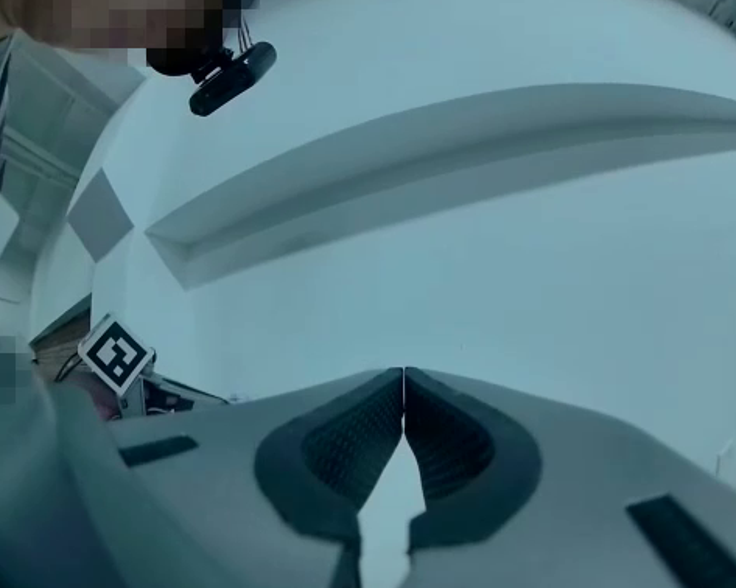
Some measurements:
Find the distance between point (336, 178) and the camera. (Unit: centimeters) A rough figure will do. 52 cm
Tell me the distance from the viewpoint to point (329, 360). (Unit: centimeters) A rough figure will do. 50 cm
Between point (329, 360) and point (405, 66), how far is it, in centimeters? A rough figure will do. 65 cm
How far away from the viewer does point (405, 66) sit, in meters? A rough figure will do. 0.36 m
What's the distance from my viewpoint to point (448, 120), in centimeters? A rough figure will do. 37 cm
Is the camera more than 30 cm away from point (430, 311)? Yes
